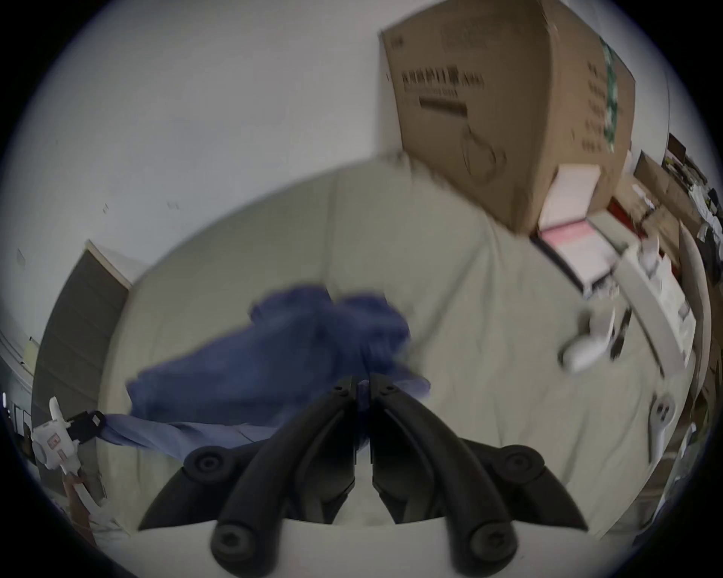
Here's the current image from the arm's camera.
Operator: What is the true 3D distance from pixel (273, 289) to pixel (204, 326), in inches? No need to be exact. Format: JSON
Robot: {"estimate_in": 7}
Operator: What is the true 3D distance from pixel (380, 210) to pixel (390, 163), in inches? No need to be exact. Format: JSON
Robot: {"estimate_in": 11}
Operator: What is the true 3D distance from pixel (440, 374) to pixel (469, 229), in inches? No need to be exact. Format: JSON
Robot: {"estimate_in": 11}
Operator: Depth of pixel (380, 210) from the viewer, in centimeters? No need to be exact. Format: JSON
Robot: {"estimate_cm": 45}
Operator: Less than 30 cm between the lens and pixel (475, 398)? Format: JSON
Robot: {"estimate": true}
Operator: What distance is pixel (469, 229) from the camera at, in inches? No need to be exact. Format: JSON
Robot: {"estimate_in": 14}
